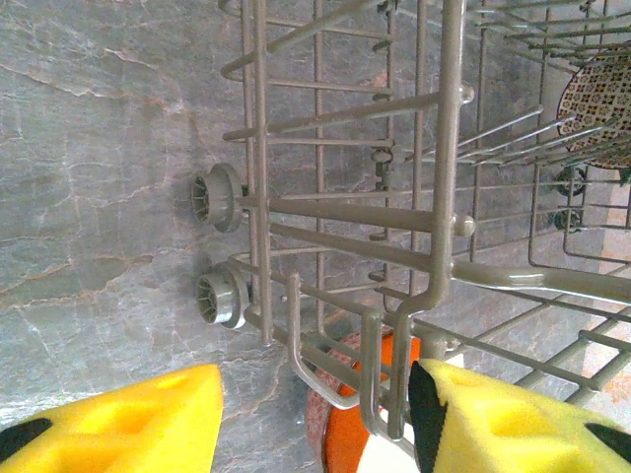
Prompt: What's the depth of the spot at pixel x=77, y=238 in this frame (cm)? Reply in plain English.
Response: Along the camera's viewing axis, the spot at pixel x=77, y=238 is 18 cm out.

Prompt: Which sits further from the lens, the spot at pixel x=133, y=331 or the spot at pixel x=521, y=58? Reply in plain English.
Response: In terms of distance to the camera, between the spot at pixel x=521, y=58 and the spot at pixel x=133, y=331 the larger belongs to the spot at pixel x=521, y=58.

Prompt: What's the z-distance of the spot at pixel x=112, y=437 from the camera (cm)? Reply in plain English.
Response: The spot at pixel x=112, y=437 is at a depth of 6 cm.

